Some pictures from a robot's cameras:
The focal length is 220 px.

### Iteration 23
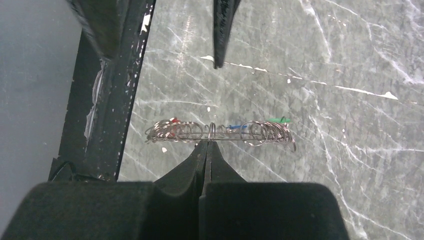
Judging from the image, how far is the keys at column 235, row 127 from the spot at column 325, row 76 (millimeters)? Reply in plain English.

Measured point to point, the keys at column 235, row 127 and the spot at column 325, row 76 are 172 mm apart.


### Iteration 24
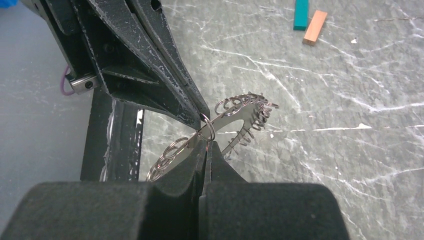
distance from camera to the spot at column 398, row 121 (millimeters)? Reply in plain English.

The distance between the lens and the spot at column 398, row 121 is 382 mm.

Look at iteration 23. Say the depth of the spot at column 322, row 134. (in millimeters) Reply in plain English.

Judging by eye, the spot at column 322, row 134 is 361 mm from the camera.

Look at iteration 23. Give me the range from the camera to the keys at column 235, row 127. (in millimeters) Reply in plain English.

The image puts the keys at column 235, row 127 at a depth of 371 mm.

